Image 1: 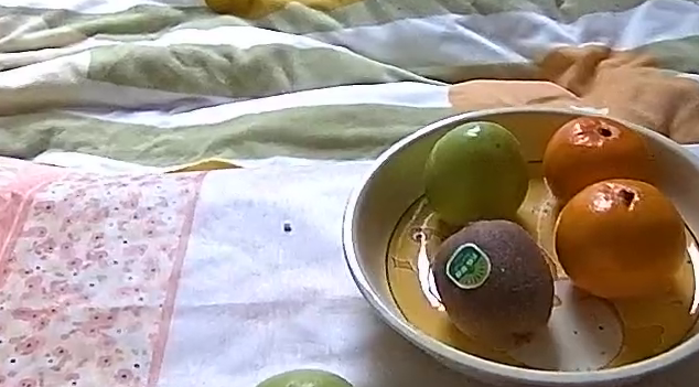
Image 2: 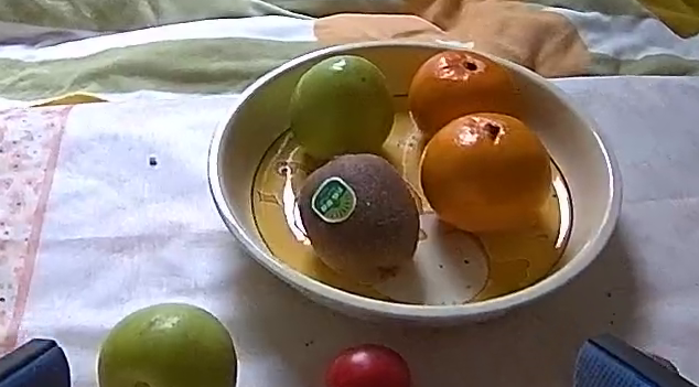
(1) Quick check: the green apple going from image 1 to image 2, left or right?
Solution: left
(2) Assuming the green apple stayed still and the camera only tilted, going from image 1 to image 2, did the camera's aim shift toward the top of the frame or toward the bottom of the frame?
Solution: toward the bottom of the frame
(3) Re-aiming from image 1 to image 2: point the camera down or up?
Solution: down
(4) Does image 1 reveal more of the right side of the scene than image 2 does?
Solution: no
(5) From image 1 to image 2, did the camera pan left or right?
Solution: right
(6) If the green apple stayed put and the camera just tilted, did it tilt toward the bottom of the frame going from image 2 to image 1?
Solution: no
